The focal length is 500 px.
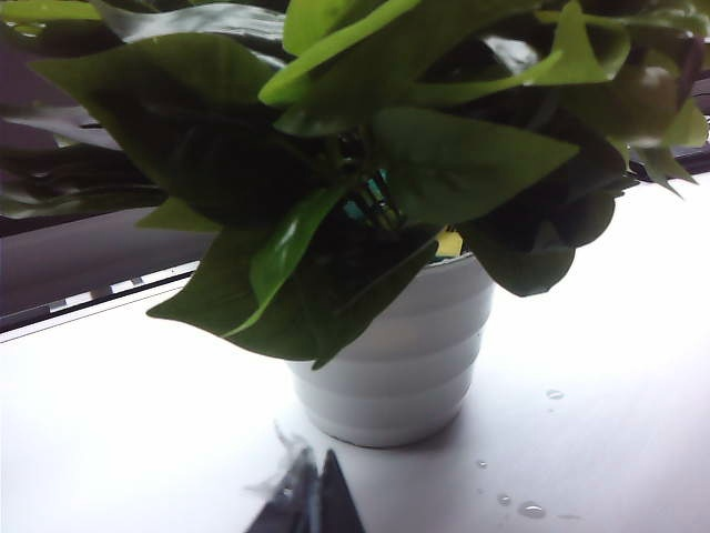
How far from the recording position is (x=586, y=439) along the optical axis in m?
0.31

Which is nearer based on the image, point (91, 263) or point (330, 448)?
point (330, 448)

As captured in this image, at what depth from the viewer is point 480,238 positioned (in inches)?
6.64

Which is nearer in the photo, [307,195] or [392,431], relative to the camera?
[307,195]

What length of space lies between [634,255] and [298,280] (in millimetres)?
463

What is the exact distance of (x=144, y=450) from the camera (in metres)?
0.32

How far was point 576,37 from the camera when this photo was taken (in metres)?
0.11

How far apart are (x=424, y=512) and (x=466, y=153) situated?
0.22 metres

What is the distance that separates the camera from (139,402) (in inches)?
14.08

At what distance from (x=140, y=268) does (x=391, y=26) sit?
529 mm

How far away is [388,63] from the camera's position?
0.386ft

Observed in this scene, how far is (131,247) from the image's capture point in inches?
22.05

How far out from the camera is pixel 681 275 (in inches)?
18.61

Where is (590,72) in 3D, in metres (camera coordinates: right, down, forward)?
(0.051, -0.044, 0.115)

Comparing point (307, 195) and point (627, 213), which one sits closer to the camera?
point (307, 195)

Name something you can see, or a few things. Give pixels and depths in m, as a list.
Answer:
- white pot (399, 345): 0.258 m

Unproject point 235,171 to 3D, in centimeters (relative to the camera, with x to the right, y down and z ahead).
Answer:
(-3.9, -2.9, 15.3)

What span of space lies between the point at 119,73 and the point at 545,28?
0.12m
